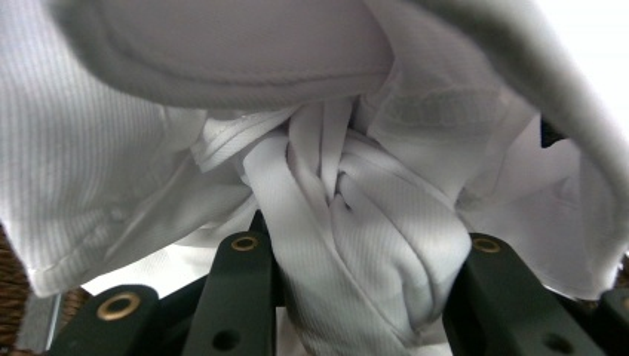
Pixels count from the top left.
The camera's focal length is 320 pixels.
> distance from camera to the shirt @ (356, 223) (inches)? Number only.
2.8
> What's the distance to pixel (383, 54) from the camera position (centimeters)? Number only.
7.3
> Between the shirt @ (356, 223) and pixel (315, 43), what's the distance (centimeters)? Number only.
4.0
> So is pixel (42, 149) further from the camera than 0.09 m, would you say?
No
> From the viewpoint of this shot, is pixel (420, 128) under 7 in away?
Yes
